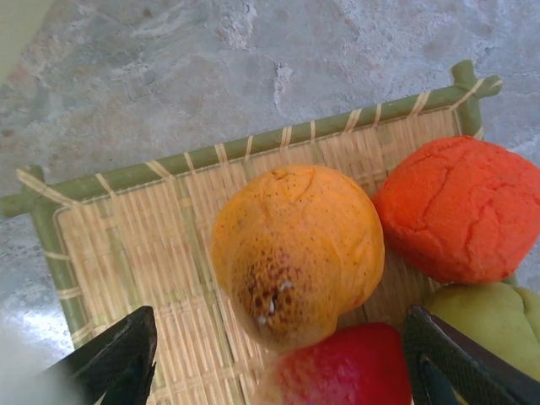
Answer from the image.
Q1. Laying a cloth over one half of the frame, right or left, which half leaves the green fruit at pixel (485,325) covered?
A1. Right.

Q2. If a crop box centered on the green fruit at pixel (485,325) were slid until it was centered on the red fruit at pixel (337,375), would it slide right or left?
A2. Left.

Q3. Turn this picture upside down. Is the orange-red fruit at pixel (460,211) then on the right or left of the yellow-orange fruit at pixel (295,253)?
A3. Left.

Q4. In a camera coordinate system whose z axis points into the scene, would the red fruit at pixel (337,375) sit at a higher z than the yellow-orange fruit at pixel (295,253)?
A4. Yes.

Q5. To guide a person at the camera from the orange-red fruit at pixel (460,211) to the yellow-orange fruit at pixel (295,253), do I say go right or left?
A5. Left.

